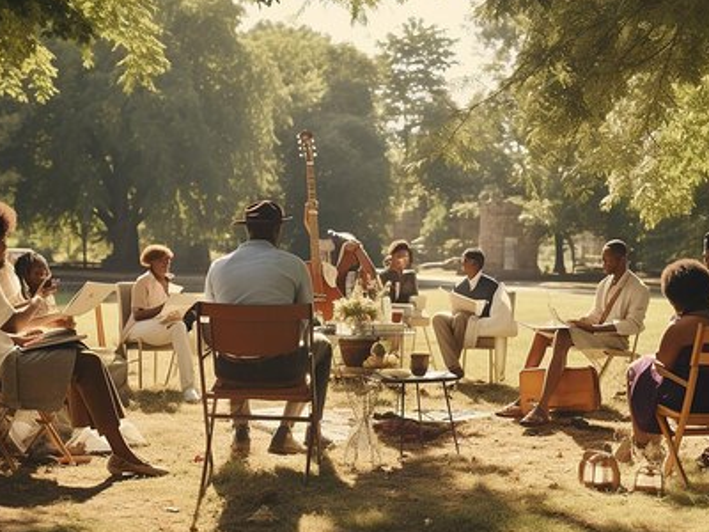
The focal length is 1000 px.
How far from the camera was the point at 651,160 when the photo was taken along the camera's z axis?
14663 mm

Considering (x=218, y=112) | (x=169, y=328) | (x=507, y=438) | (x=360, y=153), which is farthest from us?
(x=360, y=153)

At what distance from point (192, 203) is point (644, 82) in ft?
108

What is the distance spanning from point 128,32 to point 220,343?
41.9ft

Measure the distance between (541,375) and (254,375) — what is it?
11.2ft

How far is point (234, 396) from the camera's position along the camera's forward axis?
21.7ft

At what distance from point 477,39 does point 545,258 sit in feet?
97.4

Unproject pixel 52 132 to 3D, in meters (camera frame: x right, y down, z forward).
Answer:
(-11.64, -5.17, 39.61)

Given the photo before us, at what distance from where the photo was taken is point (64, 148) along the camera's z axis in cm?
3878

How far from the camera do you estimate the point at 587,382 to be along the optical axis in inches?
366

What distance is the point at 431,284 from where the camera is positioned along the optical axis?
39.8 meters

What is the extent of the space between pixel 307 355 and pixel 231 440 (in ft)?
5.71

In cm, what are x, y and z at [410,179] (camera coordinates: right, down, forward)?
(53, -81, 946)

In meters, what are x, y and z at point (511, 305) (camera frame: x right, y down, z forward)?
(1.79, 0.45, 11.32)

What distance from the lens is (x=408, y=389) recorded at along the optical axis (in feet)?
36.2

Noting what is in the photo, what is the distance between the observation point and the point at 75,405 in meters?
7.20

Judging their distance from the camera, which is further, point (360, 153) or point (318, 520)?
point (360, 153)

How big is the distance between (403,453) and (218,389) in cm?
182

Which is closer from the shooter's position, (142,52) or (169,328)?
(169,328)

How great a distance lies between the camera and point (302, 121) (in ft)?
169

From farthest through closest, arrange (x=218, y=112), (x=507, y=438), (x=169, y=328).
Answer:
(x=218, y=112), (x=169, y=328), (x=507, y=438)

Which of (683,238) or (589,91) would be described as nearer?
(589,91)

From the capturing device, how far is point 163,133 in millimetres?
37765
